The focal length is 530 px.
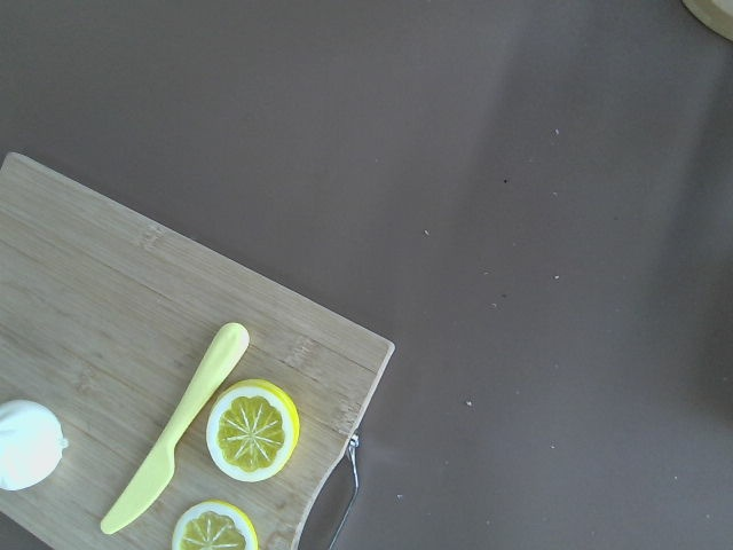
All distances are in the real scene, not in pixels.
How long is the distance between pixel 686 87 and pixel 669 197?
68 millimetres

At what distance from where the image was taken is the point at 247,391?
1.085 ft

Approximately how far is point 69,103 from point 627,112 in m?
0.401

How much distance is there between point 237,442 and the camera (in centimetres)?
32.9

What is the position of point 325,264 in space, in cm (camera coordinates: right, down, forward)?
(-2.8, -0.6, 35.7)

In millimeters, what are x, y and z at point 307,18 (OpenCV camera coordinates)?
(-42, -179, 372)

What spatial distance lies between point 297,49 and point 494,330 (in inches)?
9.27

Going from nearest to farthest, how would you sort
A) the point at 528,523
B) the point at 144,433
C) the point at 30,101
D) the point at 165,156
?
1. the point at 528,523
2. the point at 144,433
3. the point at 165,156
4. the point at 30,101

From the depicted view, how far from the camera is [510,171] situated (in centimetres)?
33.6

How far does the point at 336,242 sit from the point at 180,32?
201mm

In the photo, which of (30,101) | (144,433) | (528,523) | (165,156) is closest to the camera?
(528,523)

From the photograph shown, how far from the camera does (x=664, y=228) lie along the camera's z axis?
315mm

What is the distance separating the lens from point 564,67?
13.12 inches

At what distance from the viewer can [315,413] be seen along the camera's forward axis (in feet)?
1.102

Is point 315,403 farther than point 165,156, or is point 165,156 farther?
point 165,156

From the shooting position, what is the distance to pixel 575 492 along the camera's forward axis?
0.316m

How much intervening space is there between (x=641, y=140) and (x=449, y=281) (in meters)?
0.144

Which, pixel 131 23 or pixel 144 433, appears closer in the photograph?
pixel 144 433

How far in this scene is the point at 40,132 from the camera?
414mm

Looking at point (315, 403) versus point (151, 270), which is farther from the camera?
point (151, 270)

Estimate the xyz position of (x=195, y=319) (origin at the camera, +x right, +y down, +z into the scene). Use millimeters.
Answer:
(-118, 31, 362)

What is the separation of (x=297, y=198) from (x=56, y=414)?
23.3 cm

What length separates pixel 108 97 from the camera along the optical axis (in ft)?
1.321
